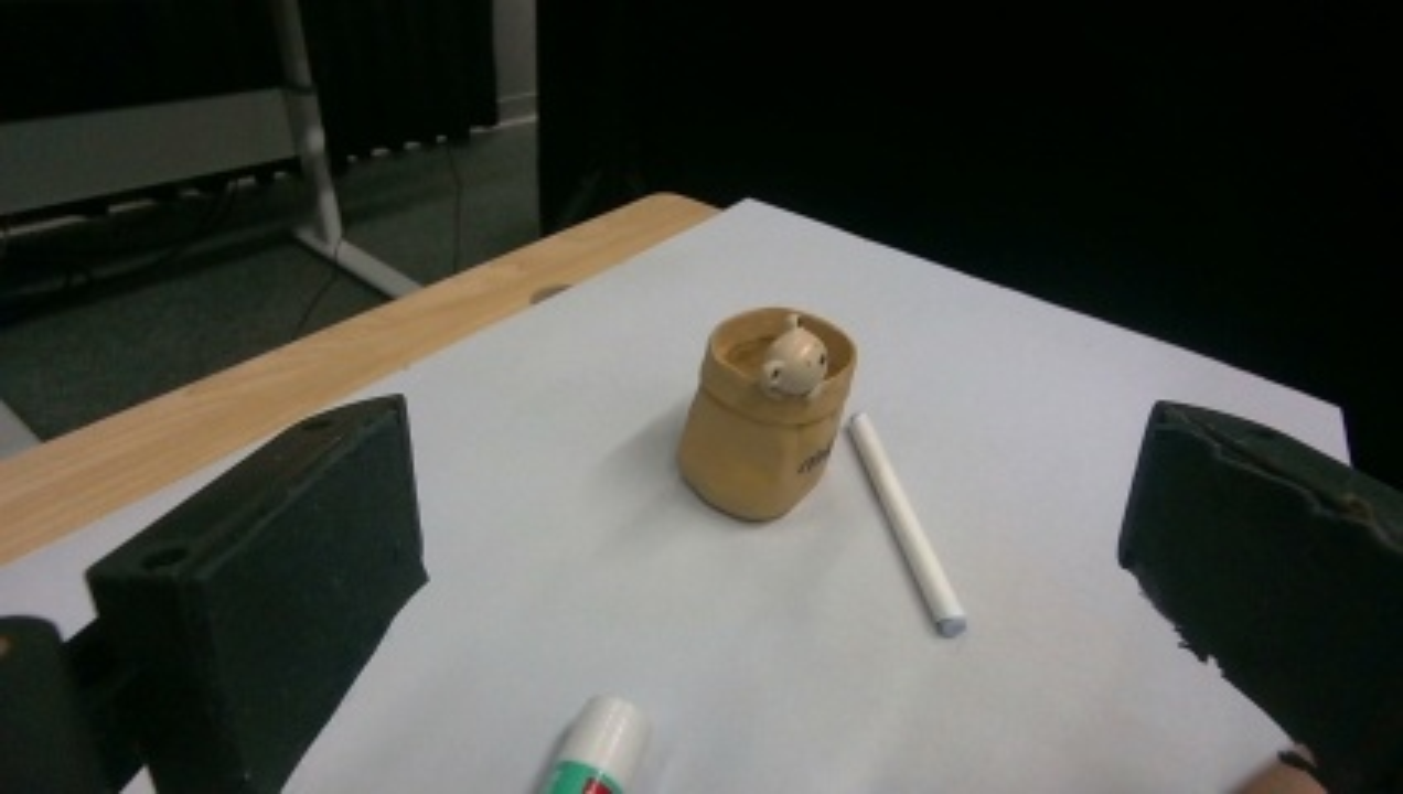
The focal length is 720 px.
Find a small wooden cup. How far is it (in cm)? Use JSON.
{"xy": [762, 425], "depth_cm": 32.2}
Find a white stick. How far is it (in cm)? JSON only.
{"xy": [901, 524], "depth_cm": 35.1}
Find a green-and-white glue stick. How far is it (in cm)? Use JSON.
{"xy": [597, 752], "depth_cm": 22.8}
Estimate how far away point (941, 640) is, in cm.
31.0
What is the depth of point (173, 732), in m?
0.059
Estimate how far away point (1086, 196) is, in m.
0.861
